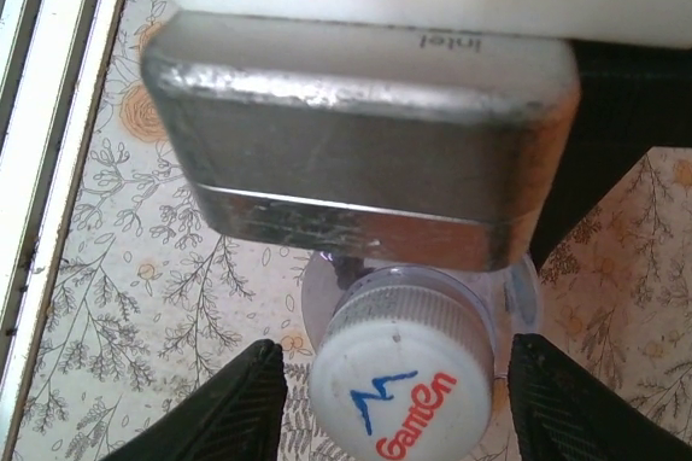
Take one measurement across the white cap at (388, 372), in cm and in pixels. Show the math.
Actual size ≈ 2.8 cm
Edge pixels: (321, 346), (489, 411)
Apparent size = √((489 − 321)² + (411 − 346)²) = 180 px
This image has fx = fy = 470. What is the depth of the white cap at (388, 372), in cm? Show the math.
Distance from the camera = focal length × actual size / apparent size = 470 × 2.8 / 180 = 7.3 cm
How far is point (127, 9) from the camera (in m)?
0.284
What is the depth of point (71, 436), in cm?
26.4
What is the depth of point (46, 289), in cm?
26.5
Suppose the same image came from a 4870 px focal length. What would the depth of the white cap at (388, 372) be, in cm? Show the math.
Distance from the camera = focal length × actual size / apparent size = 4870 × 2.8 / 180 = 75.8 cm
